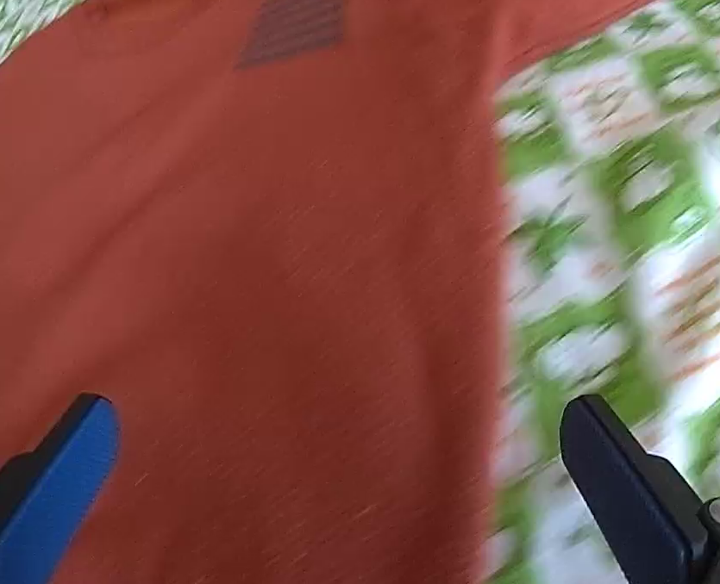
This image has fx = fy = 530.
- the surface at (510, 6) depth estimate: 20.0 cm
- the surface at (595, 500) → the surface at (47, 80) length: 46.6 cm
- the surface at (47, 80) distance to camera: 36.5 cm
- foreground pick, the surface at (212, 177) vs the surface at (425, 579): the surface at (425, 579)
